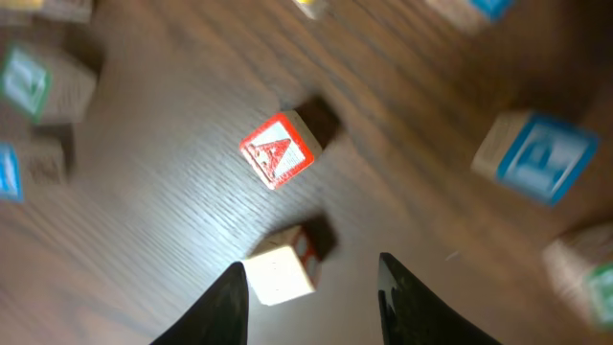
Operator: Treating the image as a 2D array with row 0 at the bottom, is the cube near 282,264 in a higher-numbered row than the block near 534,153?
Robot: no
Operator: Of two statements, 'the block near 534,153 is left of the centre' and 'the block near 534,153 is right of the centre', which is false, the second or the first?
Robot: the first
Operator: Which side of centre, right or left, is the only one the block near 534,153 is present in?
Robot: right
